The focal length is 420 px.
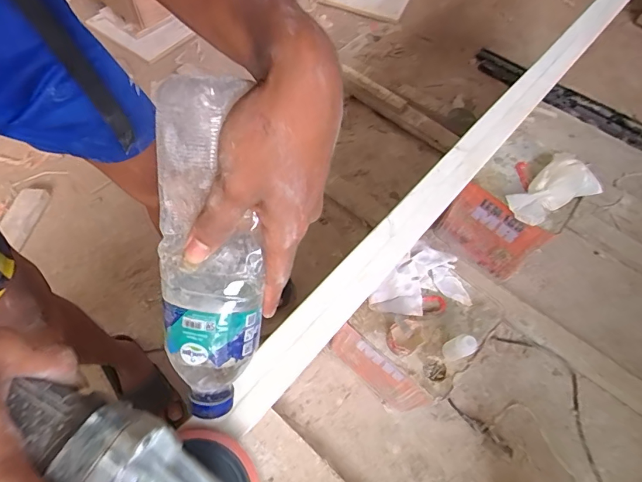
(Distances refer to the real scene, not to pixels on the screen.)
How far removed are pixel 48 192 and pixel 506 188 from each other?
4.068ft

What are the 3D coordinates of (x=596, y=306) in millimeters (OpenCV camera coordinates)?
(722, 173, 1101)

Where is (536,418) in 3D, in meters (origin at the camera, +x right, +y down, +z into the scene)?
(0.505, 0.416, 0.985)

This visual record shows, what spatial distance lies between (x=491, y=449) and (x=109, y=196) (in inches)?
46.42

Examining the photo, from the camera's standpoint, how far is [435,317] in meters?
0.793

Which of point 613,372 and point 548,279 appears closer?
point 613,372

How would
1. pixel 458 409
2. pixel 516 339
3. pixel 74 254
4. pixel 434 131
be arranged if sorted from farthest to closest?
1. pixel 434 131
2. pixel 74 254
3. pixel 516 339
4. pixel 458 409

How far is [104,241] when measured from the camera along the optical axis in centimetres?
117.0

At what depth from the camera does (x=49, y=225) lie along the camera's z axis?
3.994 feet

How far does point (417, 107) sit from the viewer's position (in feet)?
4.574

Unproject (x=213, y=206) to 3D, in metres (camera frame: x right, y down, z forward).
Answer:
(-0.059, -0.019, 0.229)

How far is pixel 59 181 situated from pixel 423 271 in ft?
3.527

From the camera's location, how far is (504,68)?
1.501 meters

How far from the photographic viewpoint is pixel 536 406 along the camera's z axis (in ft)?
3.322

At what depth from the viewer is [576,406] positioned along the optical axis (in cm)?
100.6

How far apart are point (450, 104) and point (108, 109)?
1236 millimetres

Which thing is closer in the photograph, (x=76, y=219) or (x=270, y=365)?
(x=270, y=365)

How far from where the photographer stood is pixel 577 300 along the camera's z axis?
1.103 meters

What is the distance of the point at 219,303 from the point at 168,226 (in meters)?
0.062

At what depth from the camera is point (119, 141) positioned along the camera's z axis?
21.04 inches

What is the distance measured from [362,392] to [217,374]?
2.671 feet

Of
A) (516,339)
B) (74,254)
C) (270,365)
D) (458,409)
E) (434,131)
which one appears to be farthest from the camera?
(434,131)

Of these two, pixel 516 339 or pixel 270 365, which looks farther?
pixel 516 339
